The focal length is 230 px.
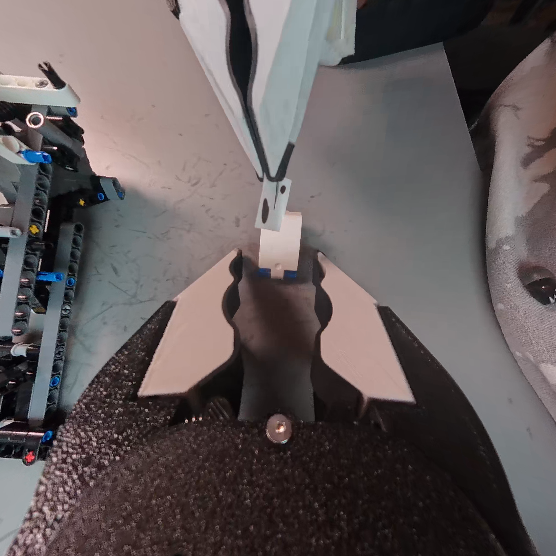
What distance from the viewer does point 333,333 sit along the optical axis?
80 millimetres

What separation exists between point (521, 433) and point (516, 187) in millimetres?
146

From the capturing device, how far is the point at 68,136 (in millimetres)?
120

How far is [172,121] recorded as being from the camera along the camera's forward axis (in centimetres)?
17.9

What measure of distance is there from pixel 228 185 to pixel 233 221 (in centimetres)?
2.9

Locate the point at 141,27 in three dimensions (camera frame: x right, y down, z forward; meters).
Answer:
(-0.116, -0.213, 0.198)

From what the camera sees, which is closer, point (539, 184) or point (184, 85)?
point (539, 184)

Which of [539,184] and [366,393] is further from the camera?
[539,184]

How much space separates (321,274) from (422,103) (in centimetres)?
17.5

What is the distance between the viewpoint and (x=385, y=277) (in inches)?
6.02

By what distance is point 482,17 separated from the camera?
19.5 centimetres

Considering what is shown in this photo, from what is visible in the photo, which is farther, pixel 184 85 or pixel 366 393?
pixel 184 85

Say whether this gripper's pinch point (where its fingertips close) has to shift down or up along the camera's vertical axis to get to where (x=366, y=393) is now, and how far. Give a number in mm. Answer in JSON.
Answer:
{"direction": "down", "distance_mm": 46}

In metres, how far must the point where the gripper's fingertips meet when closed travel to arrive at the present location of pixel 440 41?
0.233

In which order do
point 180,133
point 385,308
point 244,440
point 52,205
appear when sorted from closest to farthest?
point 244,440 → point 385,308 → point 52,205 → point 180,133

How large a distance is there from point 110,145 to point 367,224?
197mm

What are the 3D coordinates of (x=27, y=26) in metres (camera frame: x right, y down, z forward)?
(-0.213, -0.214, 0.198)

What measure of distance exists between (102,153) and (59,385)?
159 mm

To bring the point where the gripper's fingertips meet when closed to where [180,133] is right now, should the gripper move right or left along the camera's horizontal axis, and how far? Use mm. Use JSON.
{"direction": "left", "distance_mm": 74}

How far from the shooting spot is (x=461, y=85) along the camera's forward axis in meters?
0.243

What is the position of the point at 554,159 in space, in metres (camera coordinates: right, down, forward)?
(0.173, -0.074, 0.146)

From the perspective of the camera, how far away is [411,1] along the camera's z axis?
0.179m

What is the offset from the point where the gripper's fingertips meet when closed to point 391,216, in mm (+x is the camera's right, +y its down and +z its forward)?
(79, -29, 10)

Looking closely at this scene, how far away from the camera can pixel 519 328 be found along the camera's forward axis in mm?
130

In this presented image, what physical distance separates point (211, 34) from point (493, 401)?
0.730 feet

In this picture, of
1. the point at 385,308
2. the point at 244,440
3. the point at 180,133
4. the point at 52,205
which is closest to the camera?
the point at 244,440

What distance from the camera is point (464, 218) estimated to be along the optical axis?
162 millimetres
